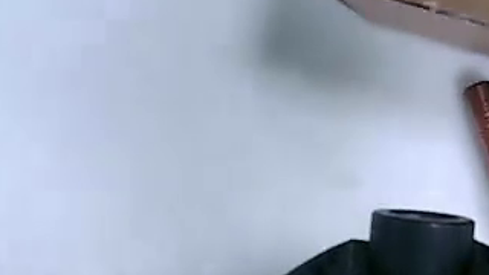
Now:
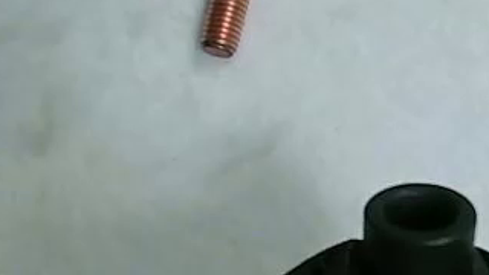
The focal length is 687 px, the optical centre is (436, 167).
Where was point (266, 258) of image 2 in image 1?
out of view
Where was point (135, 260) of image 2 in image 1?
out of view
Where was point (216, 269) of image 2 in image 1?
out of view
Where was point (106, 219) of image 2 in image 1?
out of view
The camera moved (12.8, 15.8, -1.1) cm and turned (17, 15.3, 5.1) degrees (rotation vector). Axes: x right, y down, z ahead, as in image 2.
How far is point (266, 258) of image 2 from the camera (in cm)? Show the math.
Same point in image 1: out of view, so can't triangulate
Depth by eye ~ 17.3 cm
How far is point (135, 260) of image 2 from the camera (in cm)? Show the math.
Same point in image 1: out of view, so can't triangulate
Depth by eye ~ 16.9 cm
